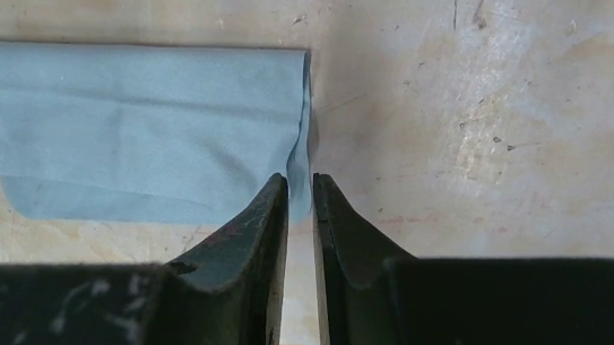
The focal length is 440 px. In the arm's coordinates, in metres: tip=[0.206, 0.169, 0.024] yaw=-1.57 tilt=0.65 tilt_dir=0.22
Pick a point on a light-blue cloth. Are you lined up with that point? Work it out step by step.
Light-blue cloth: pixel (113, 134)
Going straight down, the gripper lands at: (308, 167)
Offset right in the image ≈ -0.077 m
Offset up in the image ≈ 0.009 m
Image right, in the arm's axes = (cos(yaw), sin(yaw)) = (cos(-1.57), sin(-1.57)) = (0.001, -1.000)
Image up, in the arm's axes = (-sin(yaw), cos(yaw)) = (1.000, 0.001)
Move = offset right × image right + offset up × image up = -0.077 × (0.001, -1.000) + 0.009 × (1.000, 0.001) = (0.009, 0.077) m
Goal = tip + move = (0.206, 0.169) + (0.009, 0.077) = (0.215, 0.246) m
Length of the move = √(0.009² + 0.077²) = 0.078 m
Lined up (within 0.02 m)? 0.078 ≥ 0.02, so no
